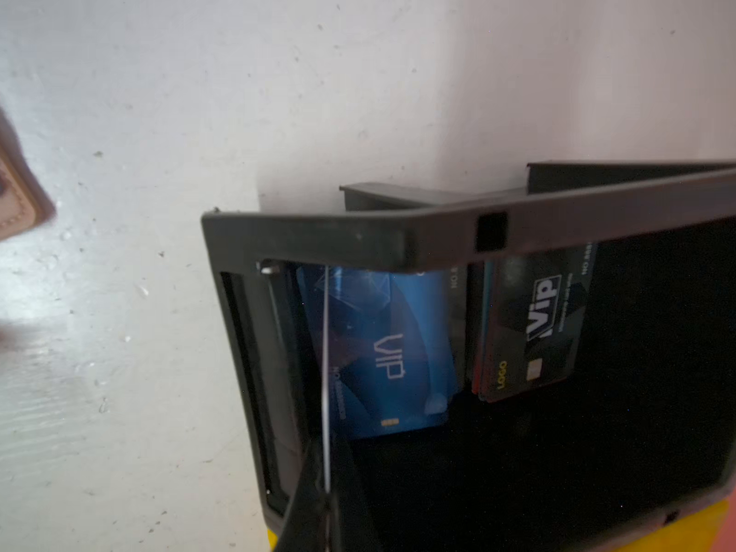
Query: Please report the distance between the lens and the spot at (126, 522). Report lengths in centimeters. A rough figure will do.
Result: 13 centimeters, roughly.
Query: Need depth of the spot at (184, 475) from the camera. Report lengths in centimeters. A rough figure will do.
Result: Close to 14 centimeters.
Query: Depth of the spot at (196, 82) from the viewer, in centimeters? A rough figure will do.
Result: Depth: 10 centimeters.
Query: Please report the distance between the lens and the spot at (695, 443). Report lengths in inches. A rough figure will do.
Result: Roughly 6 inches from the viewpoint.
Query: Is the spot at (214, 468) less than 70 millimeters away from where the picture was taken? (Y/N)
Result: N.
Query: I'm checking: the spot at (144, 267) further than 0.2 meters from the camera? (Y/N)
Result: N.
